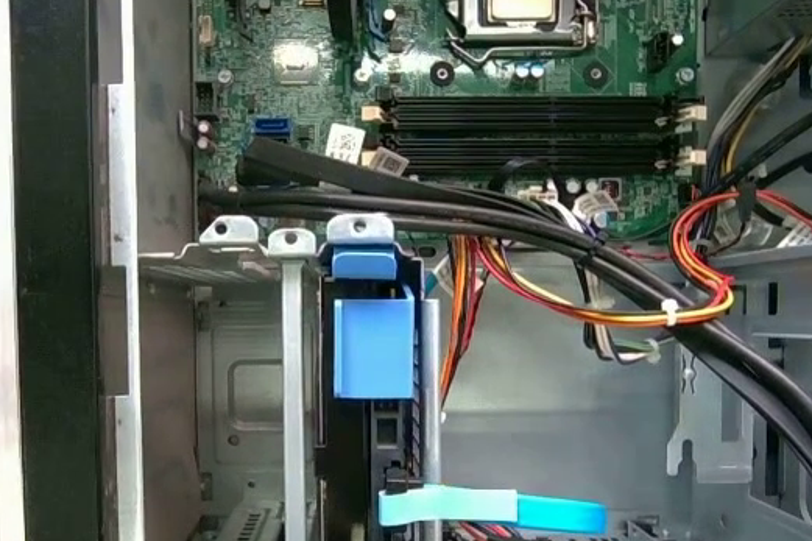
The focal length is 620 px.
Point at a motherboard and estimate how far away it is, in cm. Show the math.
Position in the image: (468, 72)
Endpoints: (195, 98), (694, 98)
Size in pixels = 694 - 195 = 499 px
Physical size ≈ 24.1 cm
Depth = focal length × physical size / size in pixels = 620 × 24.1 / 499 = 29.9 cm
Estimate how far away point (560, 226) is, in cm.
24.1
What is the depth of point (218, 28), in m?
0.297
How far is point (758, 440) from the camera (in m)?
0.310
